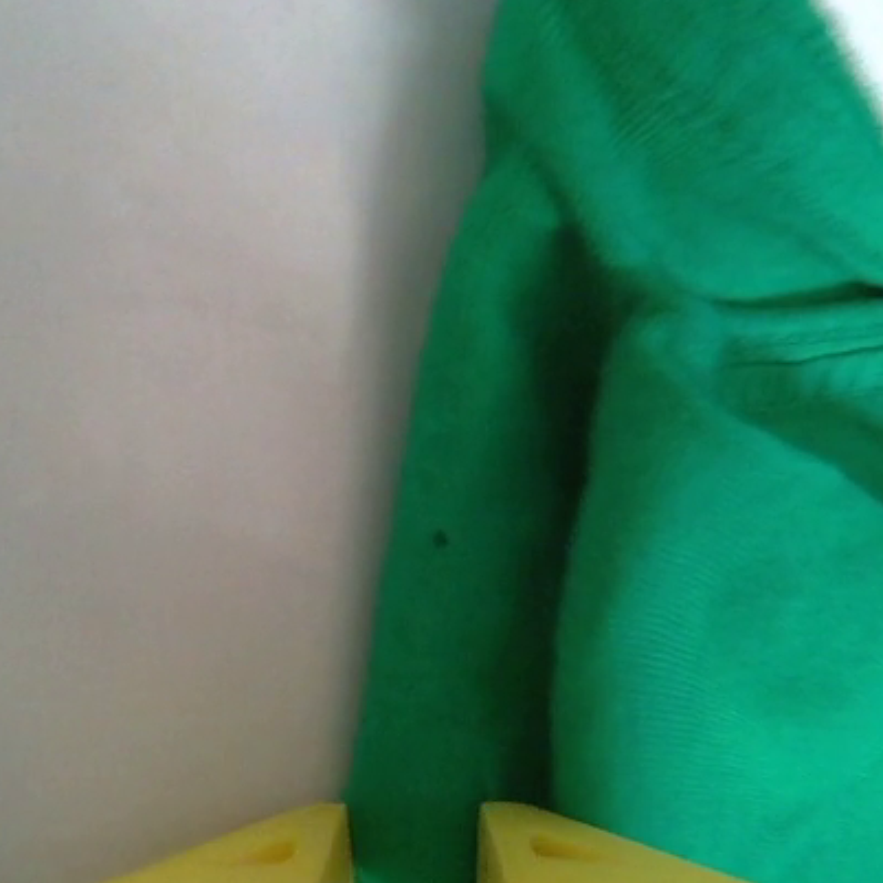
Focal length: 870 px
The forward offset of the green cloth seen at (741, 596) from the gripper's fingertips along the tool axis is 1.3 cm.
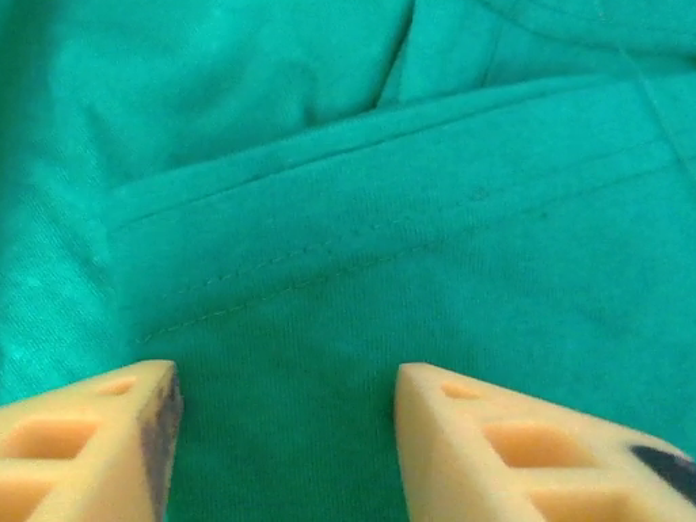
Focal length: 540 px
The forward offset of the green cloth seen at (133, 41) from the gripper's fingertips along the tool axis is 5.2 cm.
